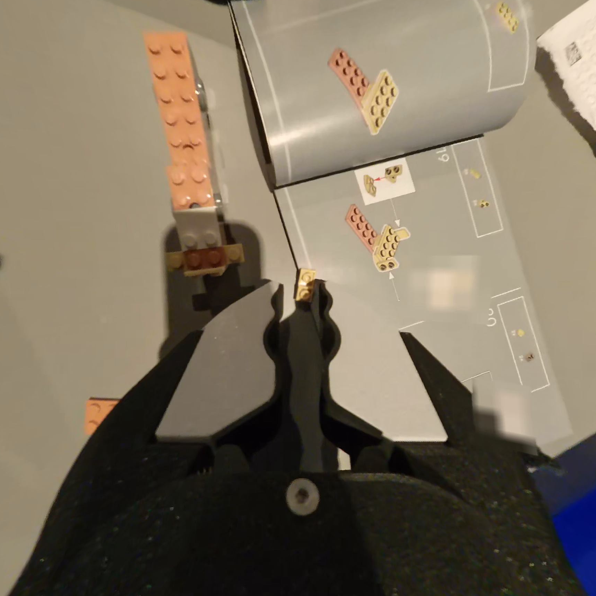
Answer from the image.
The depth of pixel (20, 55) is 14.1 cm.
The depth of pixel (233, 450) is 5.9 cm.
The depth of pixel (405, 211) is 15.4 cm.
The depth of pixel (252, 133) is 15.2 cm.
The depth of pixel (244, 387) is 7.4 cm.
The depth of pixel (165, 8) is 15.0 cm.
